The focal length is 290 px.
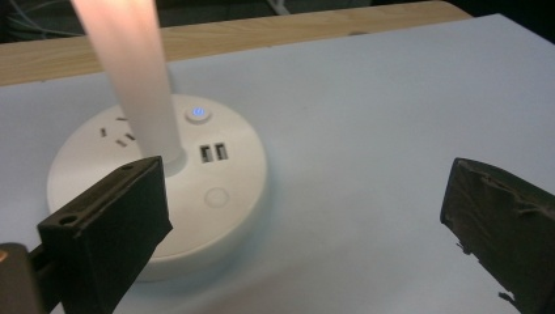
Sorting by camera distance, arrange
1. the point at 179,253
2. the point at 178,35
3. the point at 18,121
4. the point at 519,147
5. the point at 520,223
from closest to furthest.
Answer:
1. the point at 520,223
2. the point at 179,253
3. the point at 18,121
4. the point at 519,147
5. the point at 178,35

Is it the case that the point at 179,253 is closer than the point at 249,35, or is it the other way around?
the point at 179,253

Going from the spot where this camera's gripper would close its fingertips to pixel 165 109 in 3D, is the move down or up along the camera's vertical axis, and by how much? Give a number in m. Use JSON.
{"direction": "up", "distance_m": 0.029}

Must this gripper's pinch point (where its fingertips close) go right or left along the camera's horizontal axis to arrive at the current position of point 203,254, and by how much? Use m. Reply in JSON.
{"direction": "left", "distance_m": 0.045}

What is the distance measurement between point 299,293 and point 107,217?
4.69 inches

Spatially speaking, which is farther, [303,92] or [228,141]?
[303,92]

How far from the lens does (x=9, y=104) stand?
0.681 ft

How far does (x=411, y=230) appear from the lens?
186mm

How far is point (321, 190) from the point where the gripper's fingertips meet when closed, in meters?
0.09

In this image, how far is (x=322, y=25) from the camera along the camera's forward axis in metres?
0.37

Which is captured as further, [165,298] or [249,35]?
[249,35]

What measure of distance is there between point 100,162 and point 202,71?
134 millimetres

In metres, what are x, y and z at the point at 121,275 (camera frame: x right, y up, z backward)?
(-0.038, -0.029, -0.069)

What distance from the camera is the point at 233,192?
0.506 feet

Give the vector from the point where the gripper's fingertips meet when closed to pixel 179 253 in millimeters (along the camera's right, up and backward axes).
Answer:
(-55, -37, -19)

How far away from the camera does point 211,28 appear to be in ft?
1.10

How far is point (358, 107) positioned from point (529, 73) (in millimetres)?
241

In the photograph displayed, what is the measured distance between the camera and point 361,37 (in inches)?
12.94

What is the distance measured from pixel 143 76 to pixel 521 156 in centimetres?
29.6

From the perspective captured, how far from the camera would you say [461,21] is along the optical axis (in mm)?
390

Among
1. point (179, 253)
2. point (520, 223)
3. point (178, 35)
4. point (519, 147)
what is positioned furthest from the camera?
point (178, 35)

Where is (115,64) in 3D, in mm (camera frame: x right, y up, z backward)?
(-57, 33, -99)

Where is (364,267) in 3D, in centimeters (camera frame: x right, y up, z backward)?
(5.1, -6.5, -16.8)

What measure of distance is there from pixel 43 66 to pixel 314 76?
0.842 feet

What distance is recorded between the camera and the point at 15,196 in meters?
0.17

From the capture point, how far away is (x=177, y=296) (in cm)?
14.6

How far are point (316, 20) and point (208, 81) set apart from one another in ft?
0.66
